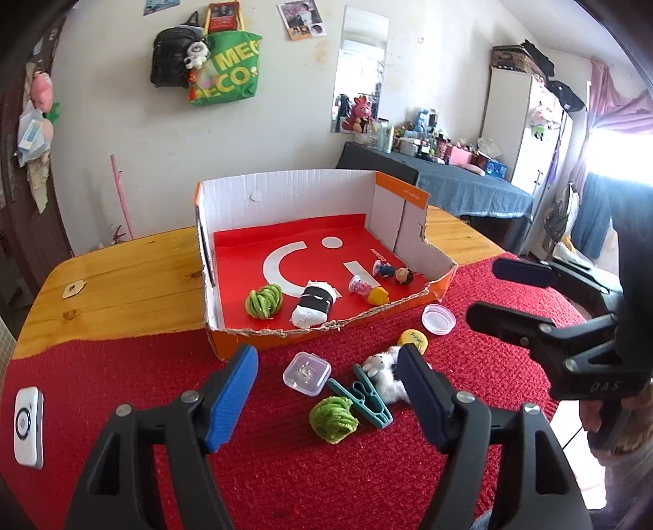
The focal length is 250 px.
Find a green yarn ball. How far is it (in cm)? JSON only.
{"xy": [264, 301], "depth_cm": 23.3}
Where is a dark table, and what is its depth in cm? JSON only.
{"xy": [449, 184], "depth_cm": 92.3}
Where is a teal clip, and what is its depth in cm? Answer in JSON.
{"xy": [363, 394], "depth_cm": 18.9}
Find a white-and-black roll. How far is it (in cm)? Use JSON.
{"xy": [314, 304], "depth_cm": 24.1}
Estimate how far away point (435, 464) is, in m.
0.146
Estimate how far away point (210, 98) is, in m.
0.818
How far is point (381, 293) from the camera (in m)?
0.268
